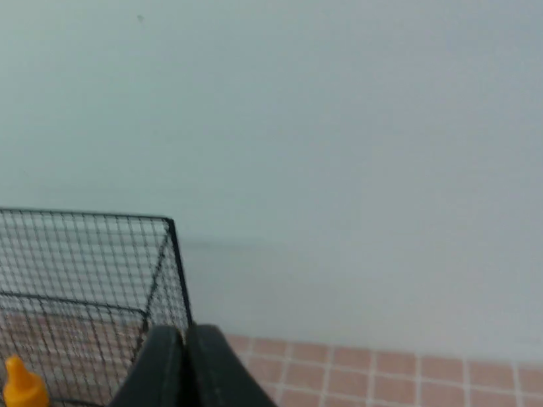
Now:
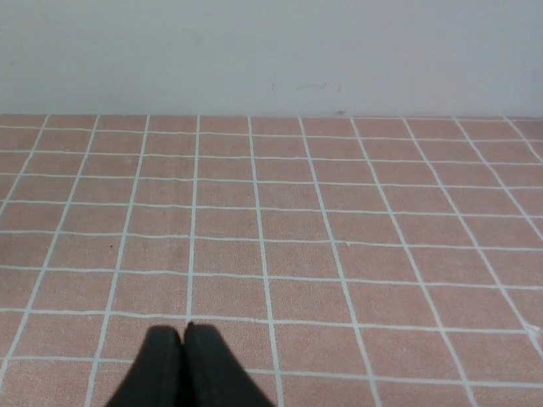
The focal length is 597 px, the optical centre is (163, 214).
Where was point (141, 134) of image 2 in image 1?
[367, 371]
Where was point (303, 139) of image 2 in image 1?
[515, 394]
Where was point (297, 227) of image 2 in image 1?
out of view
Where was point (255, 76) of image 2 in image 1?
[470, 329]
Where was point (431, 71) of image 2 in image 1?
out of view
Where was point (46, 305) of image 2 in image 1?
out of view
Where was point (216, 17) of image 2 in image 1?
[433, 287]
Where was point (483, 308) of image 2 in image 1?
out of view
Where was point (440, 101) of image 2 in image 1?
out of view
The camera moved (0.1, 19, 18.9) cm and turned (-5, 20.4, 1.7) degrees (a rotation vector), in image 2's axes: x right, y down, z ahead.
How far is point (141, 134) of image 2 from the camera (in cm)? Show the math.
In image 1: (367, 371)
Lens distortion: small
Corrected for the turn = (367, 371) rotated by (5, -20.4, -1.7) degrees = (149, 306)
Shift in y = 306 - 134 = 172 px
Pixels from centre = 306 - 214 = 92 px
Depth = (focal length * move down - pixels from centre * move ahead) / shift = (597 * 19 - 92 * 18.9) / 172 = (11343 - 1738.8) / 172 = 9604.2 / 172 = 55.8 cm
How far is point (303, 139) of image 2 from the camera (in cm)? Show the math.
In image 1: (515, 394)
Lens distortion: small
Corrected for the turn = (515, 394) rotated by (5, -20.4, -1.7) degrees = (269, 313)
Shift in y = 313 - 139 = 174 px
Pixels from centre = 313 - 214 = 99 px
Depth = (focal length * move down - pixels from centre * move ahead) / shift = (597 * 19 - 99 * 18.9) / 174 = (11343 - 1871.1) / 174 = 9471.9 / 174 = 54.4 cm
